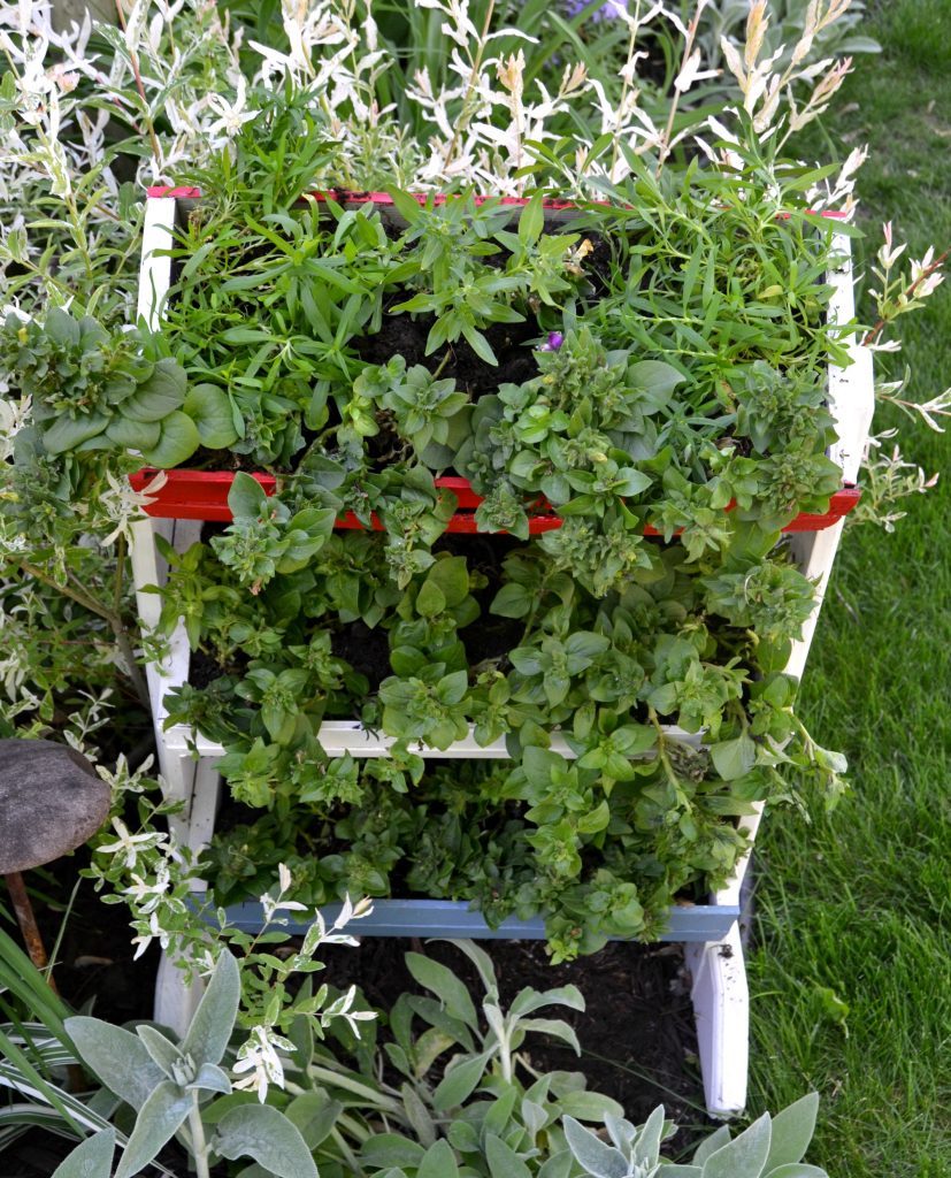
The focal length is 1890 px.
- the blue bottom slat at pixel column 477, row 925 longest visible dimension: 0.55 m
